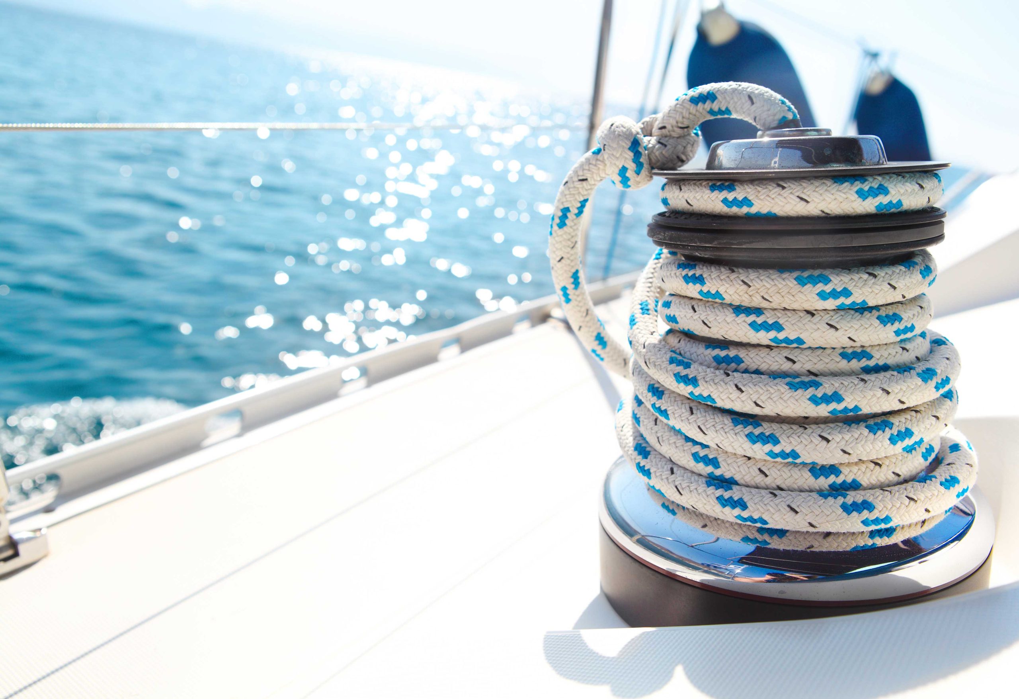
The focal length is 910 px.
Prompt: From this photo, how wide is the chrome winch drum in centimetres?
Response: 13.8

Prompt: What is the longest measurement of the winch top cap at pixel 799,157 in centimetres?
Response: 10.9

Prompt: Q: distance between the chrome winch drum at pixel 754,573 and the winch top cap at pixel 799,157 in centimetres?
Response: 15.7

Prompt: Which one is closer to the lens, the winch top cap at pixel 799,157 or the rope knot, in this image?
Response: winch top cap

